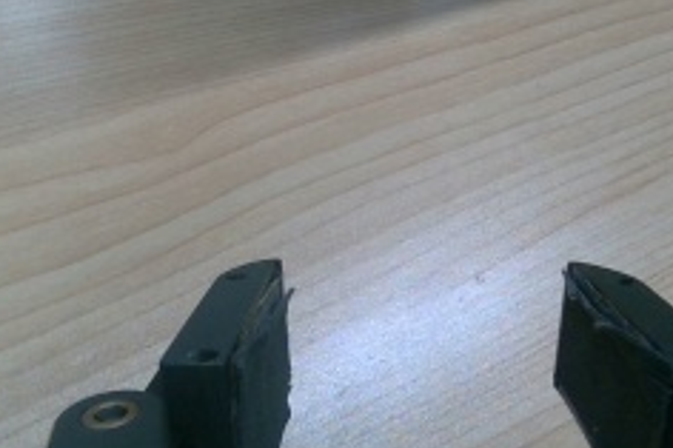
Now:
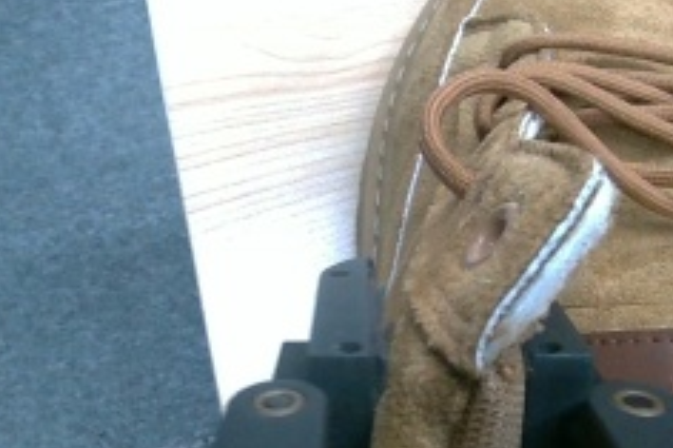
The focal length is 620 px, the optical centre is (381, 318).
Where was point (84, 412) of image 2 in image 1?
out of view
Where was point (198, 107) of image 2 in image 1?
out of view
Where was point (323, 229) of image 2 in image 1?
out of view
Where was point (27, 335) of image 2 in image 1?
out of view
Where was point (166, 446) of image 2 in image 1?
out of view
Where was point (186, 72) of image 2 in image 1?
out of view
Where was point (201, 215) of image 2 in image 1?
out of view
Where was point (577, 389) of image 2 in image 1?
on the gripper
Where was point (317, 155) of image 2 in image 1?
out of view
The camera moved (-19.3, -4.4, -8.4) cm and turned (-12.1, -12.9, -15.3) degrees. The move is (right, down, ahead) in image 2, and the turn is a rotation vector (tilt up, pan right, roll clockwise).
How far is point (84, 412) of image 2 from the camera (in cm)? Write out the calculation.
Same point in image 1: out of view, so can't triangulate
Estimated depth ≈ 78.2 cm
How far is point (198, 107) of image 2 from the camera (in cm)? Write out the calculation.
Same point in image 1: out of view, so can't triangulate
Estimated depth ≈ 22.5 cm
